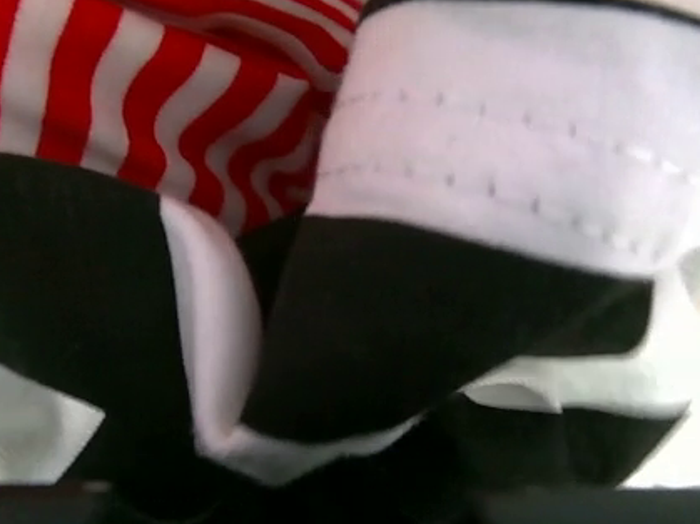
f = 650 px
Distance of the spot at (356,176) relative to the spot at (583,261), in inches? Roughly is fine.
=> 1 in
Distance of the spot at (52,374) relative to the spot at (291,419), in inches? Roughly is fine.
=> 1 in
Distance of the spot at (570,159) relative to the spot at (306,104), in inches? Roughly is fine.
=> 2 in
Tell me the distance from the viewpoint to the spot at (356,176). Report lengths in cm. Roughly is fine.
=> 8 cm
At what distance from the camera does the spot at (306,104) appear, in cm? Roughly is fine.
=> 12 cm
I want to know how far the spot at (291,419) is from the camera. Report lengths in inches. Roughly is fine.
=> 3 in
